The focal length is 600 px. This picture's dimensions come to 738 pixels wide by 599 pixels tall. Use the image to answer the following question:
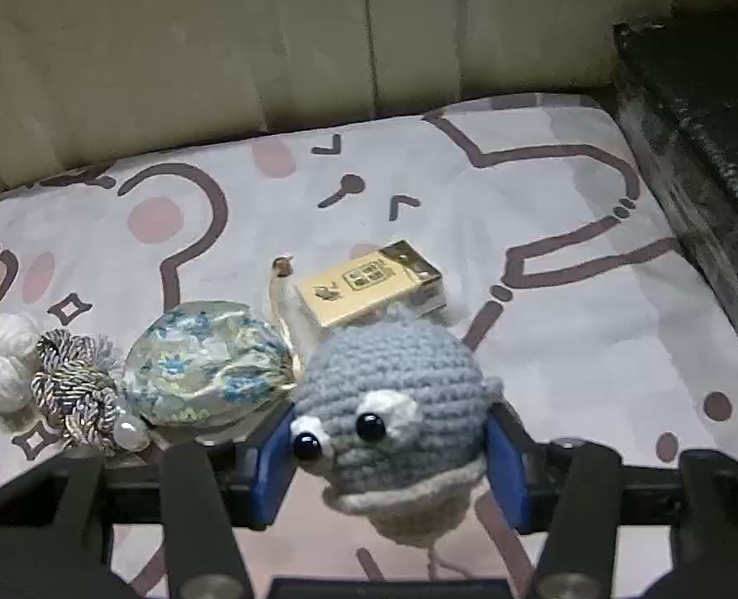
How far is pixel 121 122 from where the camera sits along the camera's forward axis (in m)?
0.455

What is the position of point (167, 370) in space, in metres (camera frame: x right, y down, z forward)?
(-0.111, 0.040, 0.324)

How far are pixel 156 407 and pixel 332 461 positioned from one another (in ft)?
0.715

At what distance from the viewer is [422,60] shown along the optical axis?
448 millimetres

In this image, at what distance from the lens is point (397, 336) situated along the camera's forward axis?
0.130m

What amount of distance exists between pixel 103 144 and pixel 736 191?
47.4cm

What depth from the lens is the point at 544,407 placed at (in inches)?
12.65

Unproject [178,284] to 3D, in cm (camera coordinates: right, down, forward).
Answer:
(-12.8, -0.9, 40.0)

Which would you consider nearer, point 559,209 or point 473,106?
point 559,209

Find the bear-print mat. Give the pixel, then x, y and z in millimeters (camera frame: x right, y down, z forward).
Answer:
(547,222), at (121, -51, 400)

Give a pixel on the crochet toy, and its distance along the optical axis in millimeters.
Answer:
(383,411), 117 millimeters

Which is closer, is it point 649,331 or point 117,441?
point 117,441

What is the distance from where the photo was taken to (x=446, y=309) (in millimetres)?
364

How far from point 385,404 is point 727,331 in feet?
1.015

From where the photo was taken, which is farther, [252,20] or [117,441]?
[252,20]

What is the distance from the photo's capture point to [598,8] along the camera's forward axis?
41.9cm

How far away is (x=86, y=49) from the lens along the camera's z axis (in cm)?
39.5

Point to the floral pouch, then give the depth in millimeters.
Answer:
(207,374), 316 millimeters

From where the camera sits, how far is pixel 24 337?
33.2cm

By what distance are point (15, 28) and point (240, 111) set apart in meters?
0.196
